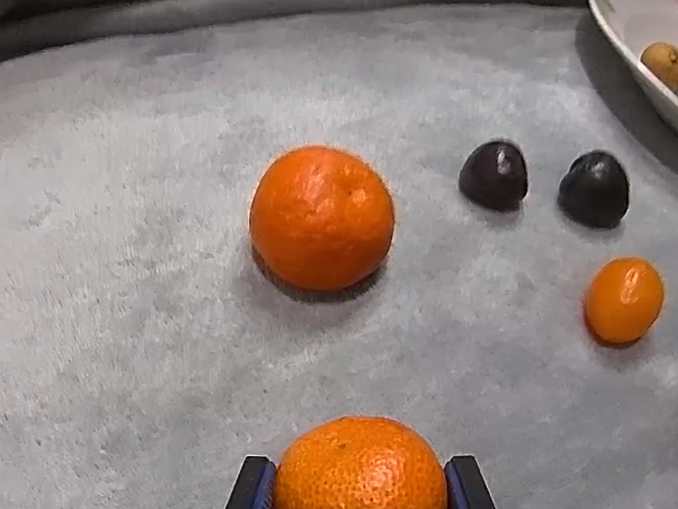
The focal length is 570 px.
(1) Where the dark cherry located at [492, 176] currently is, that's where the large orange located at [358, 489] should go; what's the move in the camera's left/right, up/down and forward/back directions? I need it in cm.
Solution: 4.3 cm to the right, 7.9 cm up, 7.5 cm forward
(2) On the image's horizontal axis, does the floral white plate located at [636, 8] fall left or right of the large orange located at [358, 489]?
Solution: Right
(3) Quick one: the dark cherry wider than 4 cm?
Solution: Nope
